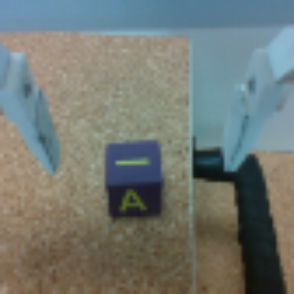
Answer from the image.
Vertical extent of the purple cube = 1.5 in
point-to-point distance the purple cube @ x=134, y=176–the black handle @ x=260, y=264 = 5.4 in
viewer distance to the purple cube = 8.7 in
